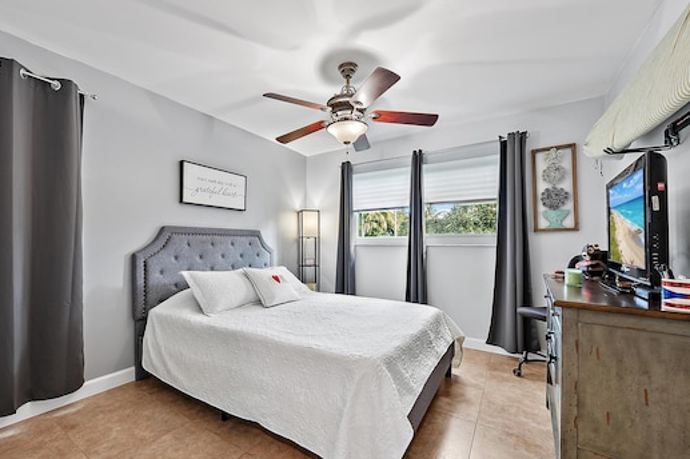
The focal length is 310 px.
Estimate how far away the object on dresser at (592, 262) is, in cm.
199.6
